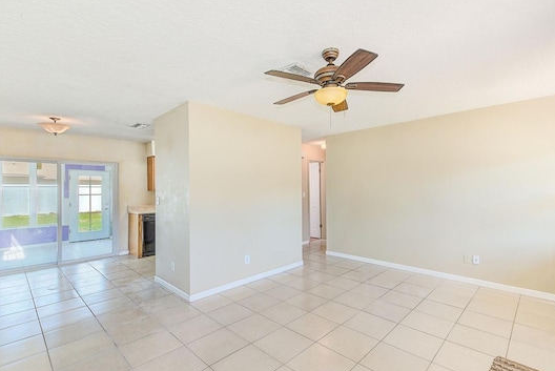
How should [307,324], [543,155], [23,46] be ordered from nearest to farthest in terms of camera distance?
[23,46] → [307,324] → [543,155]

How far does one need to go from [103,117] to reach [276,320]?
3854mm

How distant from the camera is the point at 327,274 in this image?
4.40m

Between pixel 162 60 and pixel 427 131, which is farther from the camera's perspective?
pixel 427 131

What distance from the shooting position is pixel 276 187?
4577 mm

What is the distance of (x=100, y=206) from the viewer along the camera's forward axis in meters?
6.12

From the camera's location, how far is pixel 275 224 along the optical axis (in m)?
4.56

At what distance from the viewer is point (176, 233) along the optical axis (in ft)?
12.2

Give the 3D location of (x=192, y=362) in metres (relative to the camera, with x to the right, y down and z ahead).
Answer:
(-0.70, 1.47, 2.20)

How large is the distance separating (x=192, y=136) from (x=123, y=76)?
99 centimetres

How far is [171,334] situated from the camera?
8.66 ft

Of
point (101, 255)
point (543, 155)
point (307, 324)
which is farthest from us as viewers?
point (101, 255)

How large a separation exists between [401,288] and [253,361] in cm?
248

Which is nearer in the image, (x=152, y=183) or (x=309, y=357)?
(x=309, y=357)

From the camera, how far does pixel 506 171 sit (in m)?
3.58

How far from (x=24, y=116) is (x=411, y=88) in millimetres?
5333

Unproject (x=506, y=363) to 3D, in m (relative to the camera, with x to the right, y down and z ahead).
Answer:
(1.85, 1.44, 2.07)

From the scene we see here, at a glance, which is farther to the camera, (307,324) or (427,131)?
(427,131)

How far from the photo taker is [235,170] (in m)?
3.98

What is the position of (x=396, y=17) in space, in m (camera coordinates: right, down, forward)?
(0.79, -1.11, 1.80)

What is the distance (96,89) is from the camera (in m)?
3.07

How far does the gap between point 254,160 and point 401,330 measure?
9.62ft

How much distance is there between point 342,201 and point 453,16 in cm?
396
